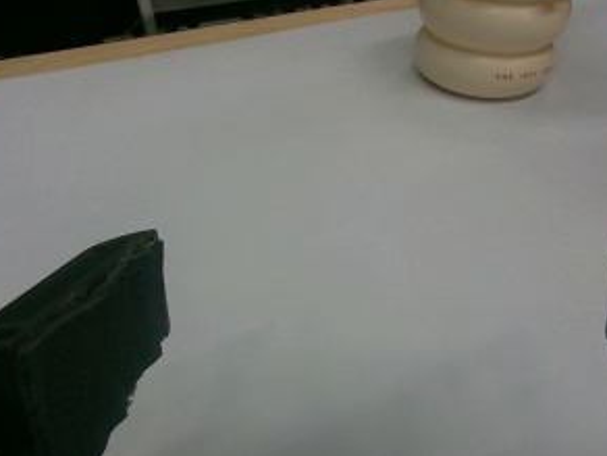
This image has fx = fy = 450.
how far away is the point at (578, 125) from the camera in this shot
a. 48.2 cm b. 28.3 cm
b. 28.3 cm
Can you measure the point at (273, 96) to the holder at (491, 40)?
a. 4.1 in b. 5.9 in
b. 5.9 in
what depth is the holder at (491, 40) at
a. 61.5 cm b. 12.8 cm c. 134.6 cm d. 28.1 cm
d. 28.1 cm
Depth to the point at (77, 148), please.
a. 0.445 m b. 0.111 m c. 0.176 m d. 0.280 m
d. 0.280 m
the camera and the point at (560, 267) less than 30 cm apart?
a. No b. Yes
b. Yes
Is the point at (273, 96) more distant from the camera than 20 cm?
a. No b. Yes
b. Yes
